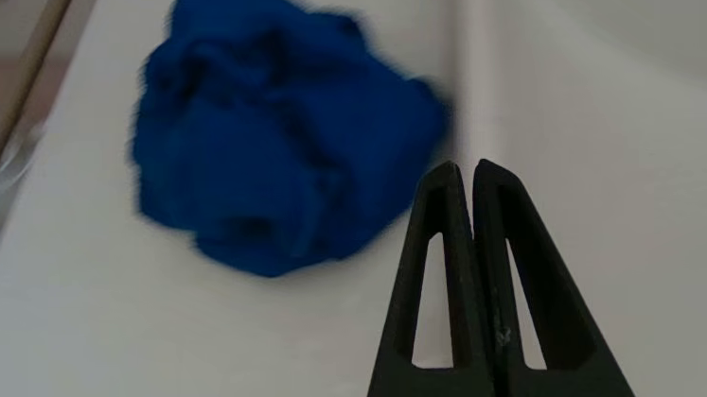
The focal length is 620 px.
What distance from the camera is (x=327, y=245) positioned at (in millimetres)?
277

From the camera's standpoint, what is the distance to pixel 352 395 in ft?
0.885

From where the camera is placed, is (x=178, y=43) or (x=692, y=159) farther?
(x=692, y=159)

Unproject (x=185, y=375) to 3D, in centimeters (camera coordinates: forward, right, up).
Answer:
(28.4, -7.5, -8.0)

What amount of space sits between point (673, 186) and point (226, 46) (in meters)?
0.279

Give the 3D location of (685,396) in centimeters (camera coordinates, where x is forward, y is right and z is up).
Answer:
(30.2, 17.3, -10.4)

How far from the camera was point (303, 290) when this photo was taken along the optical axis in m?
0.297

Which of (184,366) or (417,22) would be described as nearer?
(184,366)

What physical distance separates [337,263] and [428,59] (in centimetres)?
14.4

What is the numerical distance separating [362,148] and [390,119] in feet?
0.062

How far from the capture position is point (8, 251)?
0.330 m

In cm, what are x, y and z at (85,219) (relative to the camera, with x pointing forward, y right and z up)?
(33.2, -13.8, -1.1)

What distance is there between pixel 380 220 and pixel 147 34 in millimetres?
216

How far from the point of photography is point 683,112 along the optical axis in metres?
0.396

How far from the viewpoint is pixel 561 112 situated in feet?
1.221

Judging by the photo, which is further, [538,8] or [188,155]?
[538,8]

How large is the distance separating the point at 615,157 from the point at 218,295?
0.252 meters

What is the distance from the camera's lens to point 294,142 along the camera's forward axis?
0.888 feet

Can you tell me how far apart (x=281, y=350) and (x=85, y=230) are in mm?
125

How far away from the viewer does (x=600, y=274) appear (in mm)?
332

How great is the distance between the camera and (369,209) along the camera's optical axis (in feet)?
0.897
